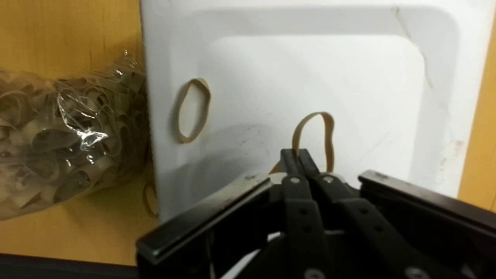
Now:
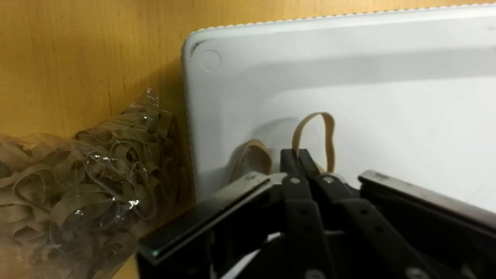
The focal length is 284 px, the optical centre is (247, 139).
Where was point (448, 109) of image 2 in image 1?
[362, 60]
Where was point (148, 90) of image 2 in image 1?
[125, 52]
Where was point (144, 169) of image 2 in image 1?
[111, 111]
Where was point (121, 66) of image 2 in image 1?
[102, 28]
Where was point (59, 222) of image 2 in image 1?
[29, 138]
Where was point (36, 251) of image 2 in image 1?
[11, 175]
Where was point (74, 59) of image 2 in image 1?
[59, 18]
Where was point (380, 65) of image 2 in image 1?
[304, 18]
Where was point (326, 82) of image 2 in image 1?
[260, 31]
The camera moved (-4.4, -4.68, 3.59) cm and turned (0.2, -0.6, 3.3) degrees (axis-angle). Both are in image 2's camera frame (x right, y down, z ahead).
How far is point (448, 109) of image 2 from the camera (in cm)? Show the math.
Same point in image 1: (362, 60)
Lens distortion: small
Without the rotation = (362, 60) rotated by (-0.2, 0.6, -3.3) degrees = (361, 54)
Shift in x = 361 − 448 = -87 px
Pixels from centre = 361 − 247 = 114 px
Depth = (focal length × move right − pixels from centre × move ahead) ÷ shift = (284 × (-4.4) − 114 × 3.59) ÷ (-87) = (-1249.6 − 409.26) ÷ (-87) = -1658.86 ÷ (-87) = 19.1 cm
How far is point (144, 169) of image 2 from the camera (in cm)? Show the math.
Same point in image 1: (111, 111)
Lens distortion: small
Without the rotation = (111, 111) rotated by (-0.2, 0.6, -3.3) degrees = (113, 120)
Shift in y = 120 − 169 = -49 px
Pixels from centre = 120 − 139 = -19 px
Depth = (focal length × move down − pixels from centre × move ahead) ÷ shift = (284 × (-4.68) − (-19) × 3.59) ÷ (-49) = (-1329.12 − (-68.21)) ÷ (-49) = -1260.91 ÷ (-49) = 25.7 cm
